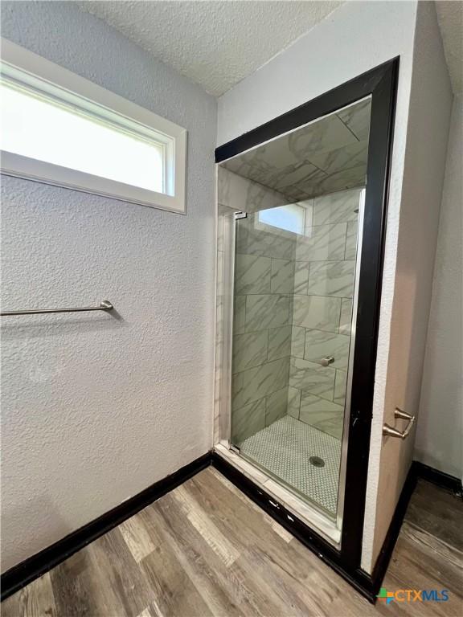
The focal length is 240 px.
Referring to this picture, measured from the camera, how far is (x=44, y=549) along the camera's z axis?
102cm

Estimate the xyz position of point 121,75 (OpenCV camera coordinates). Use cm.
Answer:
(-49, -105, 108)

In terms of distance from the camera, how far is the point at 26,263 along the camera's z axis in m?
0.91

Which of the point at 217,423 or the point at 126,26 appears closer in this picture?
the point at 126,26

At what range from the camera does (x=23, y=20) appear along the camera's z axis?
0.84 meters

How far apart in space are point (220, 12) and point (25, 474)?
201cm

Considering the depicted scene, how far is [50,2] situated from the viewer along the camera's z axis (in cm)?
88

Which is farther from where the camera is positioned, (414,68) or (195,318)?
(195,318)

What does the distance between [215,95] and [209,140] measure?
0.84ft

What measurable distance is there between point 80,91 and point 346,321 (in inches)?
77.5

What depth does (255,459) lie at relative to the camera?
163 centimetres

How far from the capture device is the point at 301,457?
5.66 ft

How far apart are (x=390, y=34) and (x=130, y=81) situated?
106cm

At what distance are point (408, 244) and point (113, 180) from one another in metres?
1.29

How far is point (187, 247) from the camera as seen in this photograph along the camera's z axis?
4.52 ft

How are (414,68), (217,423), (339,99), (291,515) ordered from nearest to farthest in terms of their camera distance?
(414,68) < (339,99) < (291,515) < (217,423)

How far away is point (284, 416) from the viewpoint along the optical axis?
222cm

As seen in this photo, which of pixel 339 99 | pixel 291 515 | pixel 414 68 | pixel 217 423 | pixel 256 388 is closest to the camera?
pixel 414 68

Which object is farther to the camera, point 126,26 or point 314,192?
point 314,192

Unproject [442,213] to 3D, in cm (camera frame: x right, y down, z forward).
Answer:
(129, -58, 145)

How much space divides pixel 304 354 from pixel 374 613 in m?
1.42

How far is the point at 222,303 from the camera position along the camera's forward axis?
1604mm

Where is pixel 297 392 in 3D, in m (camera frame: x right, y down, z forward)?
(0.60, 0.76, 2.17)
